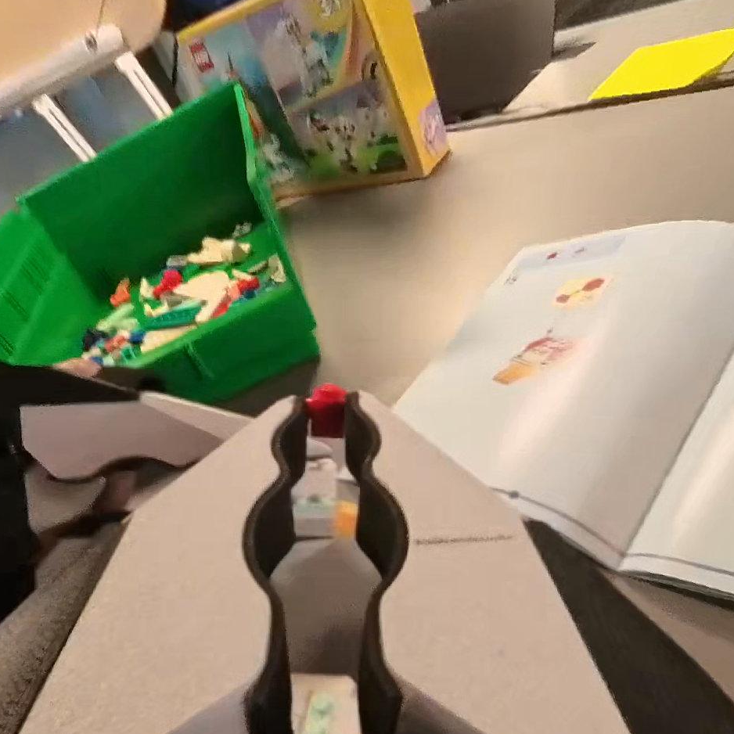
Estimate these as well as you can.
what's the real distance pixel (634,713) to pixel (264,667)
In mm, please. 41 millimeters
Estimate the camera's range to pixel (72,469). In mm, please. 200 millimeters
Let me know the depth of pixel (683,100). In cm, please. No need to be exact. 43 centimeters
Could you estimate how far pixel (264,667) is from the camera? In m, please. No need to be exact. 0.07 meters
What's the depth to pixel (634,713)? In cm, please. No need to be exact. 6 centimeters
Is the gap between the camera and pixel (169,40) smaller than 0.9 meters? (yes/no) no
